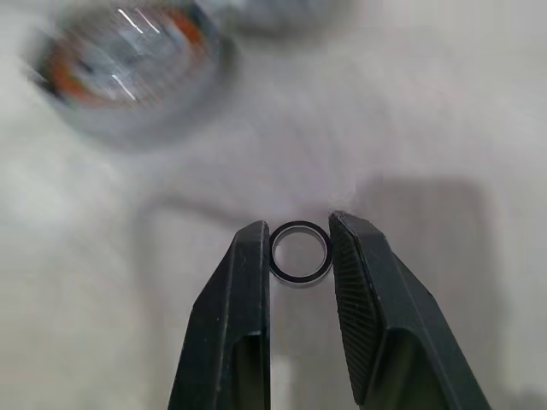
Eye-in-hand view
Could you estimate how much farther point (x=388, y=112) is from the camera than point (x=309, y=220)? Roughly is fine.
roughly 3 cm
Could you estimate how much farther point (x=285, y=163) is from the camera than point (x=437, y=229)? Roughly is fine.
roughly 2 cm
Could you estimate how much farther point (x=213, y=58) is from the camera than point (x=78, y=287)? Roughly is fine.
roughly 3 cm
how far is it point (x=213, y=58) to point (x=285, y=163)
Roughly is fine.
roughly 7 cm
